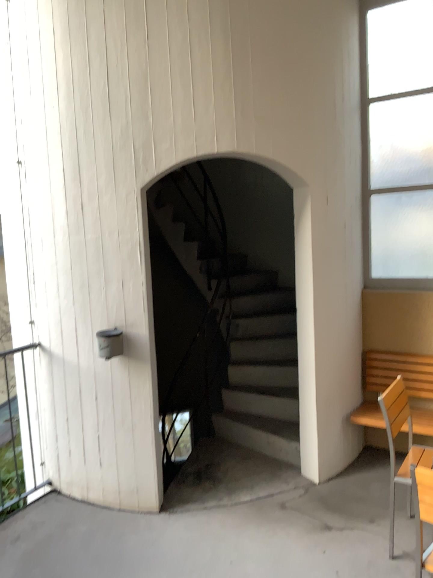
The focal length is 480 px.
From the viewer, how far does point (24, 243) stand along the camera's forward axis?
3330 mm

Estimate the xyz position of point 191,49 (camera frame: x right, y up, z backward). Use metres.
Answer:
(-0.14, 1.34, -2.77)

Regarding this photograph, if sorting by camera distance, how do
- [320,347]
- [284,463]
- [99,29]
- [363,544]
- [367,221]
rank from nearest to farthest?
[363,544] → [99,29] → [320,347] → [284,463] → [367,221]

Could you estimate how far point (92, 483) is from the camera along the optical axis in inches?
123

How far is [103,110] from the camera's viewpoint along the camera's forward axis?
2.84 m

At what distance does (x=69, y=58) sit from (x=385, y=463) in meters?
3.48

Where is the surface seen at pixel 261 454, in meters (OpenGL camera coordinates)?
(0.36, -1.32, -3.73)

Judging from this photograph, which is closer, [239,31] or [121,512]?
[239,31]

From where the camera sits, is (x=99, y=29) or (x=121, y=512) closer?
(x=99, y=29)

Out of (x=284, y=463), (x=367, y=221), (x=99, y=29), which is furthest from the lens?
(x=367, y=221)

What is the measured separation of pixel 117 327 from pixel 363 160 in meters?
2.30

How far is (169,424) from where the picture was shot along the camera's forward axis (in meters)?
3.28

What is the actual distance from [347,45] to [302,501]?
3.12 m

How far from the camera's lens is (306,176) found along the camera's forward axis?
10.2ft

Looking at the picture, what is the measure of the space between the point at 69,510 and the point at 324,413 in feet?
5.78

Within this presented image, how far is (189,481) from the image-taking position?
132 inches

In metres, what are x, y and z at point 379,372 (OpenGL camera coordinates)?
(1.25, -0.69, -3.70)

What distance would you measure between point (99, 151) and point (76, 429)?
177cm

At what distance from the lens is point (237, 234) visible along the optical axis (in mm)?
4688

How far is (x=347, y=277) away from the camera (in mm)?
3617

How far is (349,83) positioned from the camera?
3.62m

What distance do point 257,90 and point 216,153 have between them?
46cm

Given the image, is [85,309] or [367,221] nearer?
[85,309]
